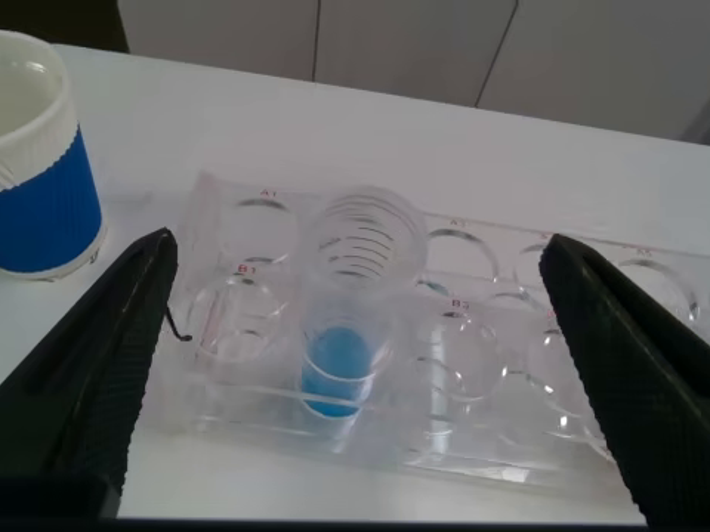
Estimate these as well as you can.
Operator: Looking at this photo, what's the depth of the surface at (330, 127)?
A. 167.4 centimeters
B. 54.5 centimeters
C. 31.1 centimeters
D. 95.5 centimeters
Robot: C
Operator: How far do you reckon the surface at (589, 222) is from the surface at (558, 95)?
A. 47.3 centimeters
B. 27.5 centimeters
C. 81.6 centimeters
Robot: C
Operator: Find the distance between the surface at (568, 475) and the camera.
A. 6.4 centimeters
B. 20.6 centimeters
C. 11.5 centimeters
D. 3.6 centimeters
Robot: B
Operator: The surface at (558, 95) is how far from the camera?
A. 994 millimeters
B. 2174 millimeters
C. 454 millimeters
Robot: A
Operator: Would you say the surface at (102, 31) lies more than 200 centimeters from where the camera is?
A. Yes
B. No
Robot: B
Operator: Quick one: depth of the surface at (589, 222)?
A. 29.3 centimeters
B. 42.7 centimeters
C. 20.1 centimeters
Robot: A
